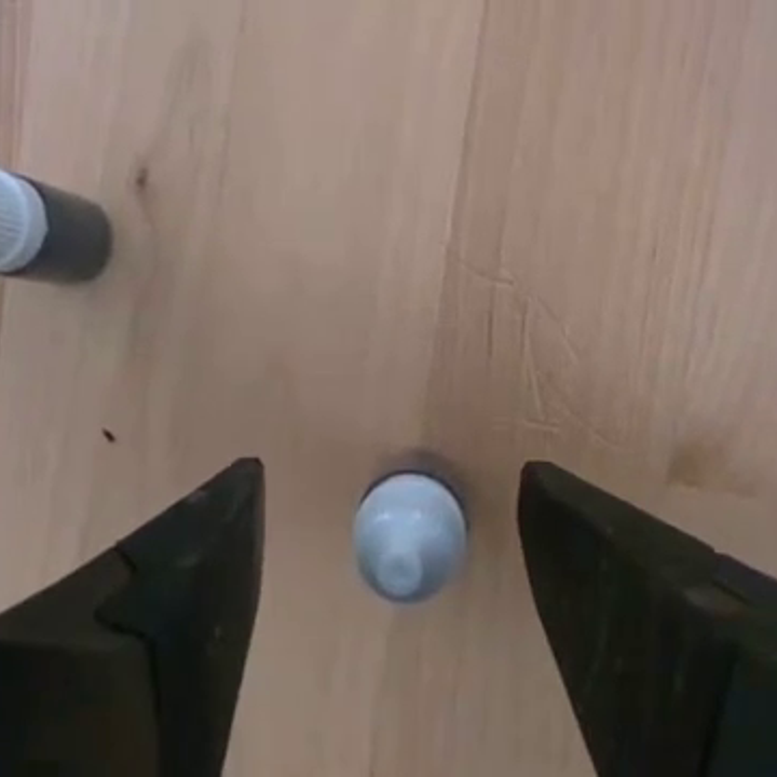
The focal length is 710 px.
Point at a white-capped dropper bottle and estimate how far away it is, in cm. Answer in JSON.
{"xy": [404, 532], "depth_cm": 9.5}
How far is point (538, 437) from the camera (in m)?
0.135
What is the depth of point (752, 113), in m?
0.125
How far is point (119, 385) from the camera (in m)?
0.151
